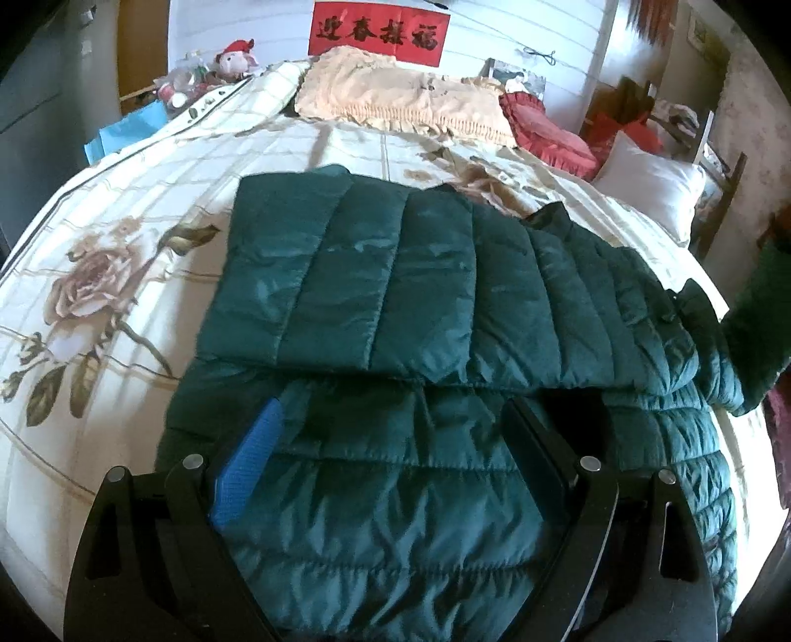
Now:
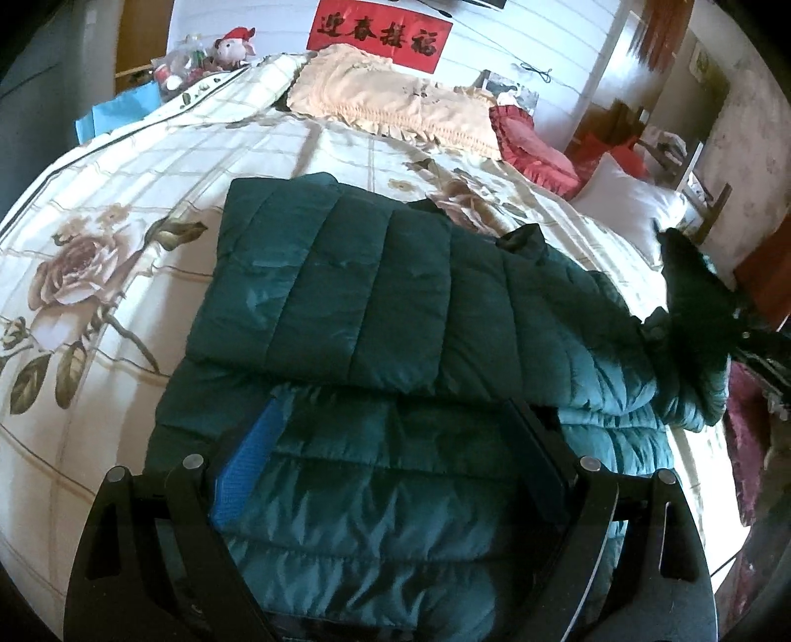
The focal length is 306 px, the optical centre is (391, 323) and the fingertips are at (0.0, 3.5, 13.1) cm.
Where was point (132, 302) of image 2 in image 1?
[145, 308]
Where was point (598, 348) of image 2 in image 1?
[637, 323]
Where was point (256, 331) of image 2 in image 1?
[267, 323]
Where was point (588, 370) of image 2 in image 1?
[629, 347]
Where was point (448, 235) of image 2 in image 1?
[469, 212]
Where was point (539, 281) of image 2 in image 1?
[569, 256]
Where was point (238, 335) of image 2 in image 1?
[248, 329]
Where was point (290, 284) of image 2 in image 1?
[303, 272]
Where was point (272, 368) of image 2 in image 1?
[284, 361]
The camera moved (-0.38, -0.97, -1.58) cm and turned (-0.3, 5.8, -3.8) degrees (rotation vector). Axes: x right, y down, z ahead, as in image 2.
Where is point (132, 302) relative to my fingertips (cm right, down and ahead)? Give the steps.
In image 1: (145, 308)
Lens distortion: too large to triangulate
Depth by eye: about 17.9 cm
Right of the camera: about -20.8 cm
Down from the camera: about -1.7 cm
Offset = (right, down, depth) - fingertips = (-20.8, -1.7, 17.9) - (0.0, 3.5, 13.1) = (-20.8, -5.2, 4.8) cm
Between the fingers? no
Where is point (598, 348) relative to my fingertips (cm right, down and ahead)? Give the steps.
In image 1: (637, 323)
Lens distortion: too large to triangulate
Depth by eye: about 21.1 cm
Right of the camera: about 17.3 cm
Down from the camera: about 2.1 cm
Offset = (right, down, depth) - fingertips = (17.3, 2.1, 21.1) - (0.0, 3.5, 13.1) = (17.3, -1.4, 8.0) cm
Between the fingers? no
